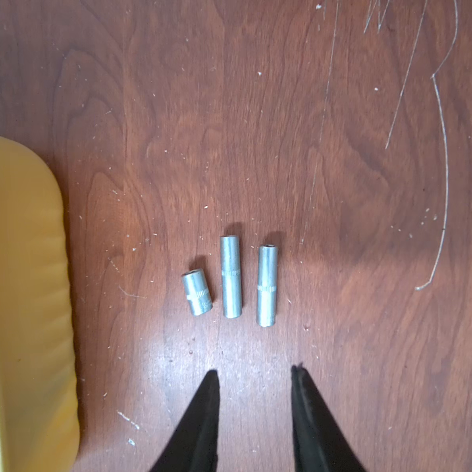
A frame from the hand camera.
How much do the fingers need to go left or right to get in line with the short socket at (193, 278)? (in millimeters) left by 41 millimeters
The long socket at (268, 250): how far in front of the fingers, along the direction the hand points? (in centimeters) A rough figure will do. 7 centimeters
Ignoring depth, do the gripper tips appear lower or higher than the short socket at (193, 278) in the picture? lower
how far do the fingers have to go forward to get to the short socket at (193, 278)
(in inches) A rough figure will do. 3 inches
